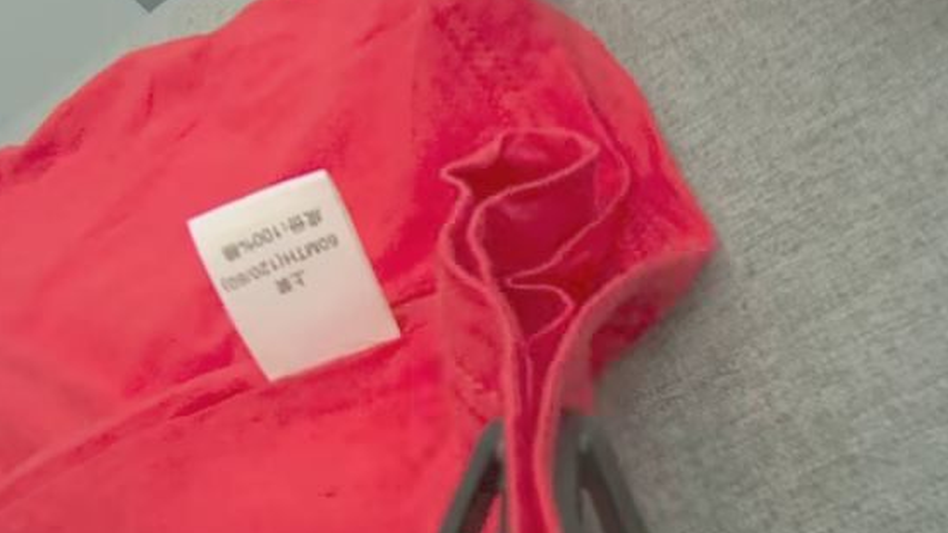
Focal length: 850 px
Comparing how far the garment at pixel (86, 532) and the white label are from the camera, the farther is the garment.
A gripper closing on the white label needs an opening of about 3 cm.
